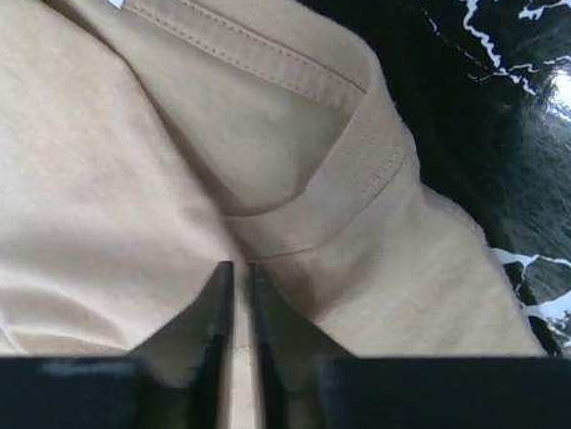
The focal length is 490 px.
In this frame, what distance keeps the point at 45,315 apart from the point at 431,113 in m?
0.187

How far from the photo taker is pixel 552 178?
0.131 metres

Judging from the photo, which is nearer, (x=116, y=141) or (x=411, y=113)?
(x=411, y=113)

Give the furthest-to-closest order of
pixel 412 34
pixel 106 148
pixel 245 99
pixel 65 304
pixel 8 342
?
pixel 8 342 > pixel 65 304 > pixel 106 148 > pixel 245 99 > pixel 412 34

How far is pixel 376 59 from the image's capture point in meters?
0.130

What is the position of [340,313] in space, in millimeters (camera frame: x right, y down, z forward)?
(18, 32, 160)

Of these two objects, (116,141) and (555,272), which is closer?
(555,272)

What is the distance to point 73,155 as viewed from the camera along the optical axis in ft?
0.589

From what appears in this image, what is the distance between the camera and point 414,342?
0.515 ft

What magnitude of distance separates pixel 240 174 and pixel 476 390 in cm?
13.6

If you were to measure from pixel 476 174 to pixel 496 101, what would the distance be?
20 millimetres

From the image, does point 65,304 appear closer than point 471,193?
No

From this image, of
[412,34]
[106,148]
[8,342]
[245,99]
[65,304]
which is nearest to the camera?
[412,34]

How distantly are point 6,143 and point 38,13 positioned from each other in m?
0.058

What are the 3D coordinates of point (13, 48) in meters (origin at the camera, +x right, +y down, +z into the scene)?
(-0.095, -0.058, 0.162)

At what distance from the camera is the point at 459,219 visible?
0.462ft

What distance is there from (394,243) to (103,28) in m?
0.113

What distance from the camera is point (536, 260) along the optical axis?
0.467ft

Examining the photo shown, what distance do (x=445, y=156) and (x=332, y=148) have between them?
31 mm

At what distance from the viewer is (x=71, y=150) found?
0.179 m

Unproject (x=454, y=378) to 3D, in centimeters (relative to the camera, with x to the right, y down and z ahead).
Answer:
(1.2, 1.2, 3.5)

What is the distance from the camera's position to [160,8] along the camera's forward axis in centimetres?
14.2

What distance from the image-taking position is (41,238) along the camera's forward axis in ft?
0.673
